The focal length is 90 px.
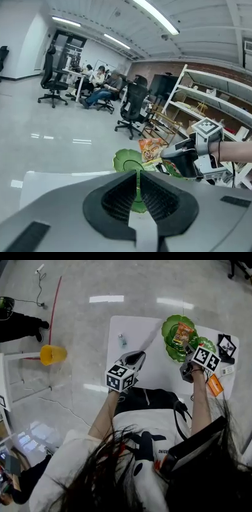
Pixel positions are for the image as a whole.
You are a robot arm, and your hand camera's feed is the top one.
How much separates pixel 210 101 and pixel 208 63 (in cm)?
126.1

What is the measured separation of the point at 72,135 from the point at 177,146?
1.360 metres

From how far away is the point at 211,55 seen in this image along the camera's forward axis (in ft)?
4.892

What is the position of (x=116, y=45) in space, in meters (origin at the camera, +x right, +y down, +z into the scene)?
(-0.589, -4.017, 3.740)

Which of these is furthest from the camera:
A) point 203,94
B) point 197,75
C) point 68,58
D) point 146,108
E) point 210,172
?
point 146,108

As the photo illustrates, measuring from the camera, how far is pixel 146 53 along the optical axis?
373.0 cm

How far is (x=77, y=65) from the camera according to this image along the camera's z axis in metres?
1.934

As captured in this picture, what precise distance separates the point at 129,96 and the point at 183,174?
1635mm

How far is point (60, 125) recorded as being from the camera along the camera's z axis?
1295mm

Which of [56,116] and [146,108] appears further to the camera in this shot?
[146,108]

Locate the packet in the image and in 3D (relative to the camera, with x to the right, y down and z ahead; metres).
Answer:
[151,148], at (0.082, 0.074, 0.290)

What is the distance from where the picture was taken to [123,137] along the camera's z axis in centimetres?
175.2

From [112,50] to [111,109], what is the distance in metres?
3.993

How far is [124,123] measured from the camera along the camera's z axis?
201.9 cm

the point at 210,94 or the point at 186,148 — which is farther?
the point at 210,94

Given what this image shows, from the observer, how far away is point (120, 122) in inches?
81.96

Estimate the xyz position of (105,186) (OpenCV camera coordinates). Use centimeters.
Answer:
(-2.0, 5.6, 7.6)

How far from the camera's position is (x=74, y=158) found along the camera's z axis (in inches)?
37.15
